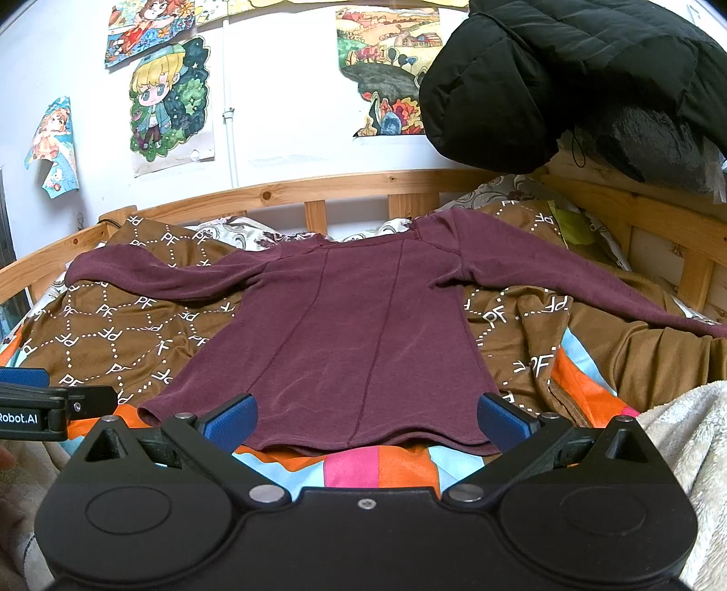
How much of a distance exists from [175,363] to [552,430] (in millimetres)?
448

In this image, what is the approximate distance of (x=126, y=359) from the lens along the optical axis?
39.4cm

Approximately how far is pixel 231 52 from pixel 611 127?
2.739ft

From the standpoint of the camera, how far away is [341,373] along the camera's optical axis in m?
0.386

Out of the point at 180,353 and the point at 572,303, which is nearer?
the point at 572,303

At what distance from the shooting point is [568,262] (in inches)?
16.48

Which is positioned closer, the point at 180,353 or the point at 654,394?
the point at 654,394

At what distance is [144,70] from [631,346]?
1.154m

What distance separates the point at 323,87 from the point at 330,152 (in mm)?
171

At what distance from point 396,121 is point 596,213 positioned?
1.641 feet

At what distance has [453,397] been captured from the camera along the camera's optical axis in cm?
32.4

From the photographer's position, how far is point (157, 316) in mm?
490

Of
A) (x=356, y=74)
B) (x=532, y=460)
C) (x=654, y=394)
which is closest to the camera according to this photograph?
(x=532, y=460)

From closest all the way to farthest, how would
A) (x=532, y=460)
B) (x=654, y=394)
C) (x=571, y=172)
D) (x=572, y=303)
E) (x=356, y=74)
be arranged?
(x=532, y=460) → (x=654, y=394) → (x=572, y=303) → (x=571, y=172) → (x=356, y=74)

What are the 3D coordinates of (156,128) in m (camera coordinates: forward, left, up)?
(0.670, 0.559, 0.488)

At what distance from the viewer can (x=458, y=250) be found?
0.523 m

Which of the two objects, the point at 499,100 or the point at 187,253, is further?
the point at 187,253

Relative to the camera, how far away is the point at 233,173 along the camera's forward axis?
75.3 centimetres

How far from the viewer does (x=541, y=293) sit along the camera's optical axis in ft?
1.264

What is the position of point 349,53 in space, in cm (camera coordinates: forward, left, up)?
(64.1, 4.5, 62.2)

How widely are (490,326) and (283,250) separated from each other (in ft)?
1.412

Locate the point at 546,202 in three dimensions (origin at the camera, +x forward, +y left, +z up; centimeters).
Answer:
(52.4, -31.7, 19.7)

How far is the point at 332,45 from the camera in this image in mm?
629
